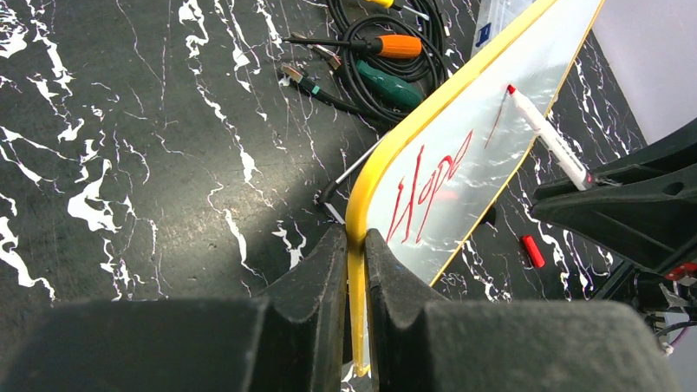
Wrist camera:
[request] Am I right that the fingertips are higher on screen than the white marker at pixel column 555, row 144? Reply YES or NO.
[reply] NO
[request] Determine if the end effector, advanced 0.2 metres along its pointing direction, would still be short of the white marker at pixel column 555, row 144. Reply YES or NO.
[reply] NO
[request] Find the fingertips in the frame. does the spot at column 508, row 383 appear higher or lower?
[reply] lower
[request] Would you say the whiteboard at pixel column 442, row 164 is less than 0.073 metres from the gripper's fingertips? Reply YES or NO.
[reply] YES
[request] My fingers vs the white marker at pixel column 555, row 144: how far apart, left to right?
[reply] 0.117 metres right
